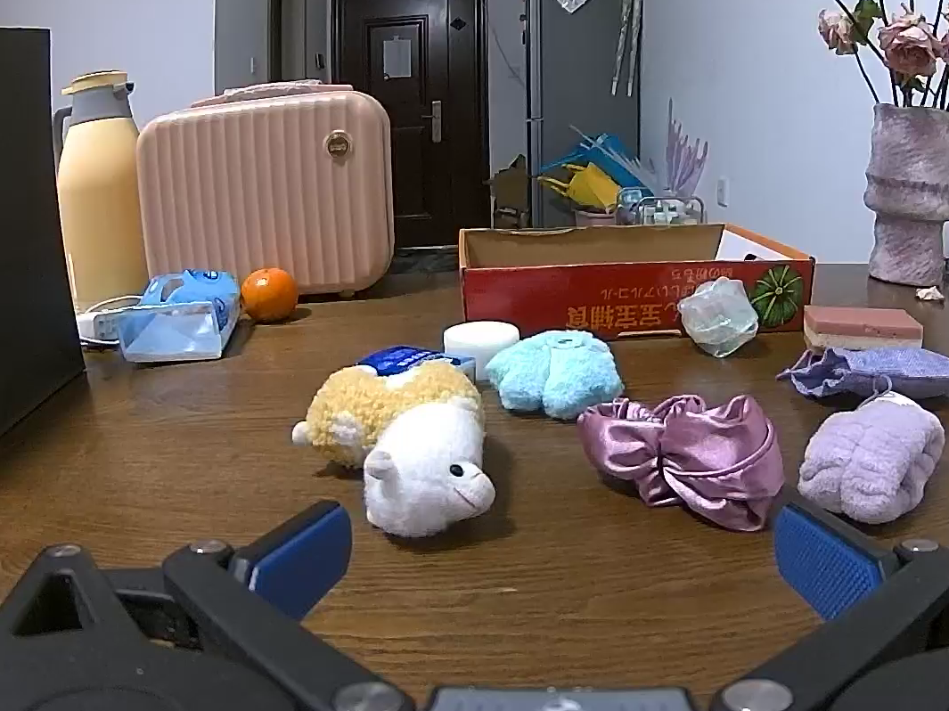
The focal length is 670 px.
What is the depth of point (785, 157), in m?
1.684
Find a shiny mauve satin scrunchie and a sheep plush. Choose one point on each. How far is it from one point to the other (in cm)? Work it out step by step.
Shiny mauve satin scrunchie: at (694, 453), depth ≈ 31.1 cm
Sheep plush: at (413, 429), depth ≈ 32.0 cm
Gap across the image ≈ 13.7 cm
Depth gap = 32.0 - 31.1 = 0.9 cm
Distance = sqrt(gap across the image^2 + depth gap^2) = sqrt(13.7^2 + 0.9^2) = 13.7 cm
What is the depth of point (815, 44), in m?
1.429
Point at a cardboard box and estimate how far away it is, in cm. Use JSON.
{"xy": [605, 281], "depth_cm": 57.4}
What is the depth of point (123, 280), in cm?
70.5
